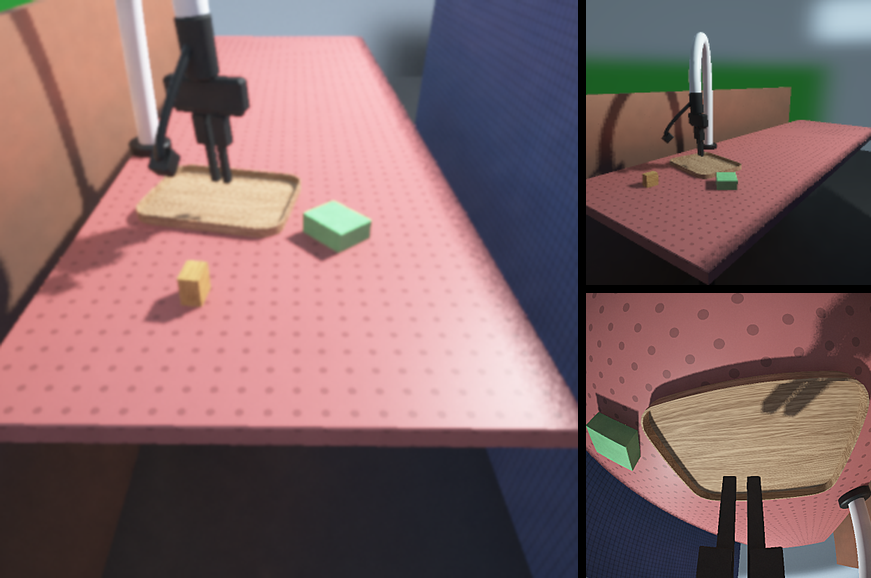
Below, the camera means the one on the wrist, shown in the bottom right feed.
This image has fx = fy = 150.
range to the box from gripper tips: 168 mm
